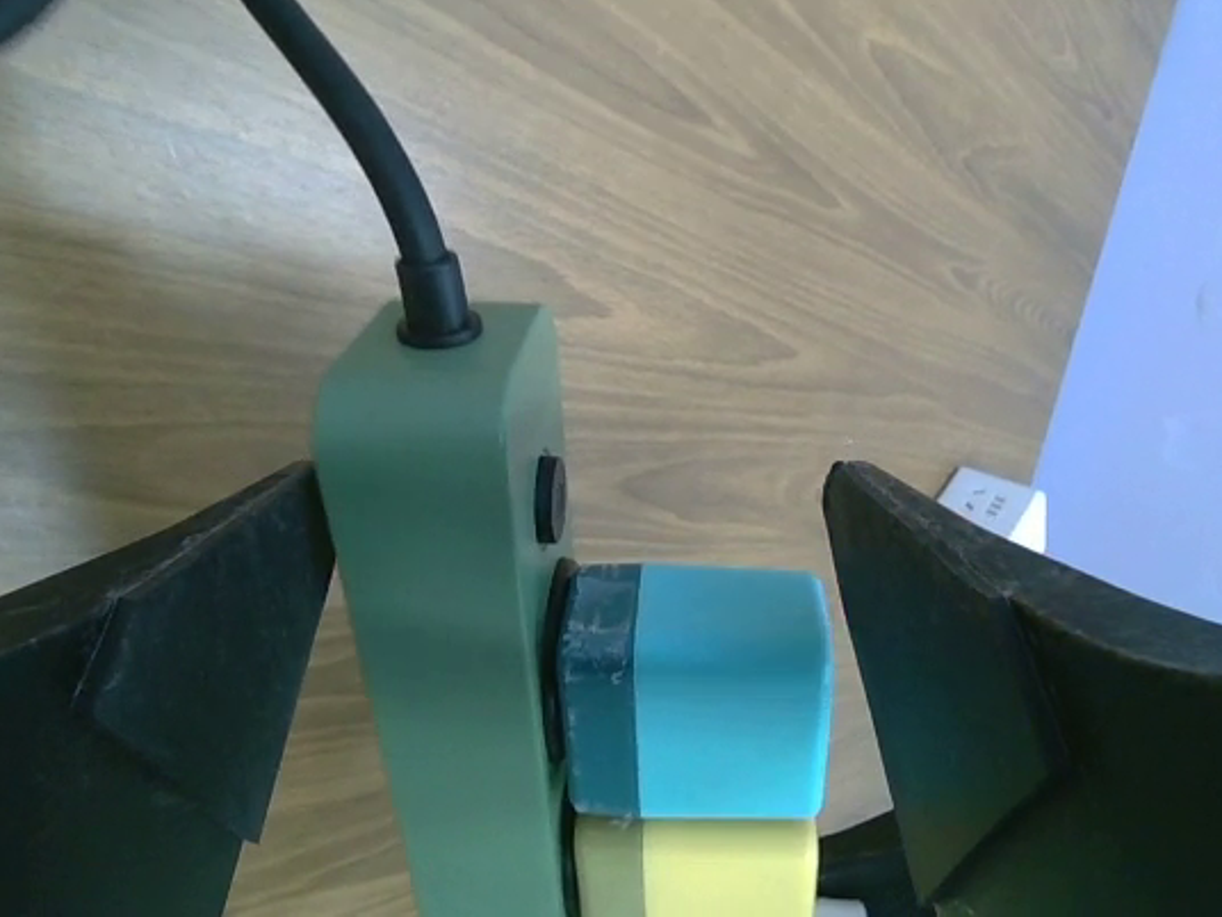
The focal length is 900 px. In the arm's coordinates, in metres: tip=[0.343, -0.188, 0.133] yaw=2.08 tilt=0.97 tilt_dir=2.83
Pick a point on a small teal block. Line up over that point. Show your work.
Small teal block: pixel (694, 667)
Spot straight below the gripper: (256, 356)
Error right in the picture ≈ 0.000 m
Error up in the picture ≈ -0.025 m
Picture right, in the arm's axes = (cos(yaw), sin(yaw)) = (cos(2.08), sin(2.08)) = (-0.487, 0.873)
Picture up, in the arm's axes = (-sin(yaw), cos(yaw)) = (-0.873, -0.487)
Move = error right × picture right + error up × picture up = 0.000 × (-0.487, 0.873) + (-0.025) × (-0.873, -0.487) = (0.022, 0.012) m
Target = tip + move = (0.343, -0.188) + (0.022, 0.012) = (0.365, -0.176) m
Distance to move = √(0.022² + 0.012²) = 0.025 m
Lined up before the move (within 0.02 m)? 0.025 ≥ 0.02, so no
